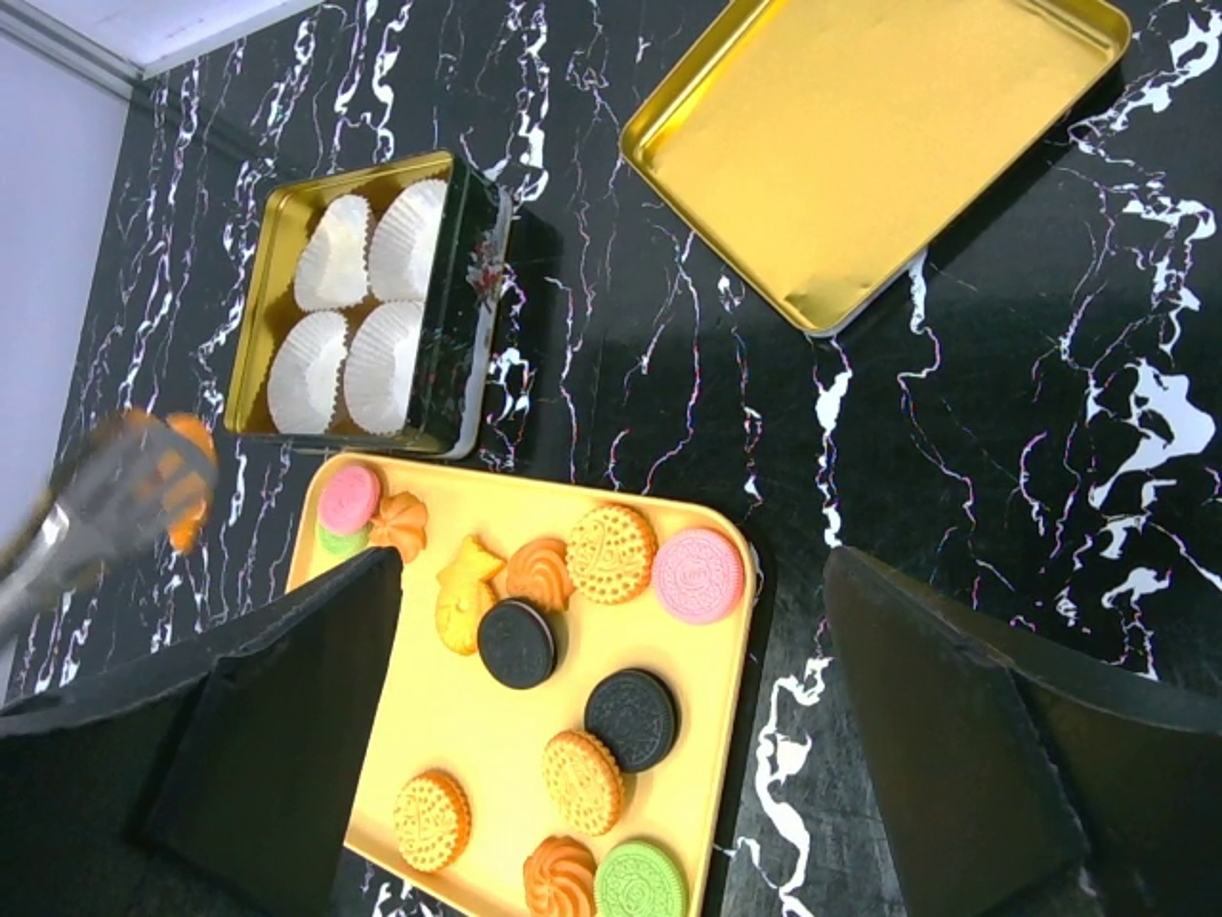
In relation to the dark cookie near <631, 707>, is the yellow tray near <447, 717> right or left in the image?
left
Is the dark cookie near <631, 707> wider than a width of 20 millimeters? (yes/no)
yes
what's the camera-frame offset from the yellow tray near <447, 717> to the orange cookie near <583, 778> (left/right, up/down, forward/back)? Roughly is fine.
78 millimeters right, 4 millimeters down, 70 millimeters back
